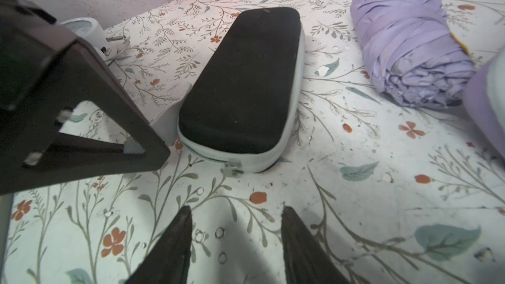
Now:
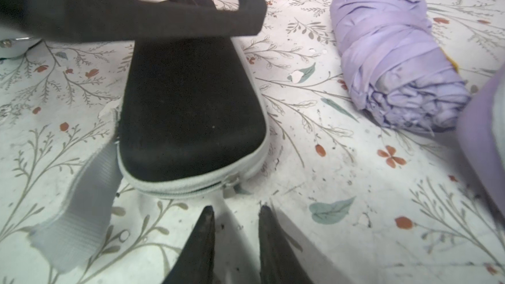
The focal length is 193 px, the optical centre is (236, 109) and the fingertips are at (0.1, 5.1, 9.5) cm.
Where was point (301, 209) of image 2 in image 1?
[333, 171]
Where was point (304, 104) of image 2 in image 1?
[331, 93]
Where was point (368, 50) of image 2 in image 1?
[385, 42]
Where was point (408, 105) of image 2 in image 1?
[421, 83]
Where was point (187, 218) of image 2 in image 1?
[243, 179]
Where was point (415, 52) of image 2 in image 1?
[425, 39]
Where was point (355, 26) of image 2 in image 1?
[373, 23]
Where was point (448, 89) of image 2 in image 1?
[455, 67]
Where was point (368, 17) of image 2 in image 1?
[384, 14]
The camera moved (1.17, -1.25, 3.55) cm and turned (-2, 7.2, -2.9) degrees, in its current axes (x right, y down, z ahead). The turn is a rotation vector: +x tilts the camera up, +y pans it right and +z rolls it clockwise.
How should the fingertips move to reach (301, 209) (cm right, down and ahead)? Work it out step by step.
Match in image 1: (333, 171)
Lens distortion: small
Without the rotation = (333, 171) rotated by (2, -7.2, 2.9) degrees = (301, 165)
Disparity in y = 165 - 209 = -44 px
Pixels from centre = 165 - 109 = 56 px
Depth = (focal length × move down - pixels from centre × move ahead) / disparity = (193 × (-1.25) - 56 × 3.55) / (-44) = (-241.25 - 198.8) / (-44) = -440.05 / (-44) = 10.0 cm
Right of the camera ≈ 3.4 cm
Down from the camera ≈ 4.9 cm
Offset = (right, down, depth) - fingertips = (3.4, 4.9, 10.0) - (0.1, 5.1, 9.5) = (3.3, -0.2, 0.5) cm
Between the fingers? maybe
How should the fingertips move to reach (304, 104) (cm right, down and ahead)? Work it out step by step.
Match in image 1: (331, 93)
Lens distortion: small, but non-square pixels can throw off triangulation
Depth by eye ≈ 14.9 cm
Right of the camera = (x - centre x) × depth / focal length = (304 - 236) × 14.9 / 193 = 5.2 cm
Down from the camera = (y - centre y) × depth / focal length = (104 - 109) × 14.9 / 193 = -0.4 cm
Offset = (right, down, depth) - fingertips = (5.2, -0.4, 14.9) - (0.1, 5.1, 9.5) = (5.1, -5.5, 5.4) cm
Between the fingers? no
